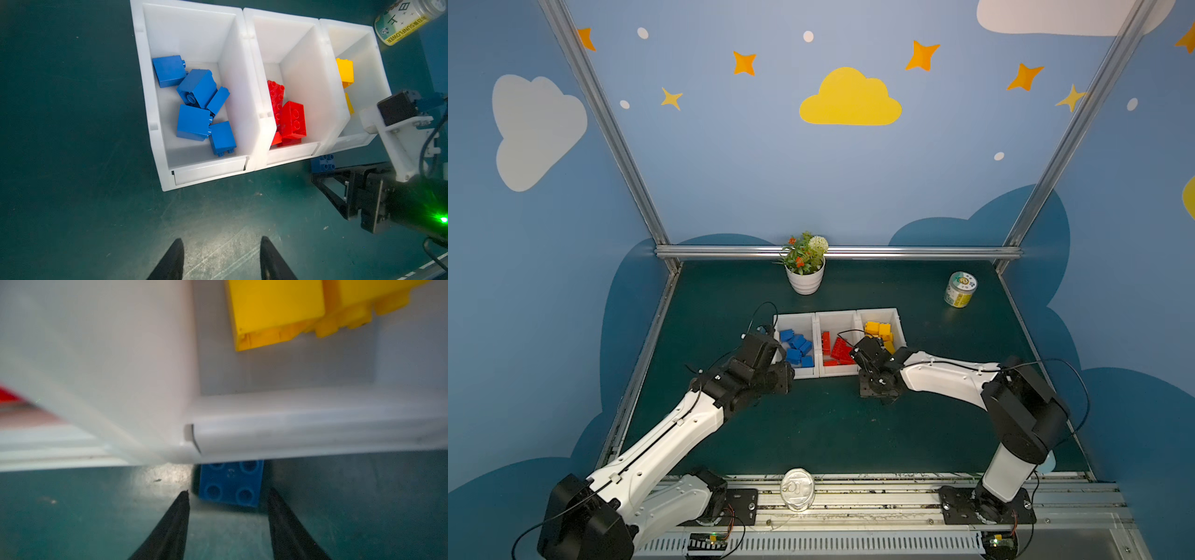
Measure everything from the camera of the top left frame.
Give me the in-plane correction for aiming the gripper at the red bricks at column 292, row 121. I need it in mm.
Aiming the tool tip at the red bricks at column 292, row 121 without moving forward requires 108 millimetres to the right and 15 millimetres up.
So is the blue bricks at column 196, row 107 left of the fingers, or right of them?
With the gripper as reference, the blue bricks at column 196, row 107 sit to the left.
How far do the arm's fingertips sit from the yellow bricks at column 345, row 72, in mm?
The distance from the fingertips to the yellow bricks at column 345, row 72 is 331 millimetres.
Camera-to-red bricks at column 292, row 121 range, in mm?
The camera is separated from the red bricks at column 292, row 121 by 235 millimetres.
How much do the fingers need to go left or right to get in line with the bins at column 208, row 172, in mm?
Compared with the fingertips, the bins at column 208, row 172 sit off to the side by 14 millimetres to the left.
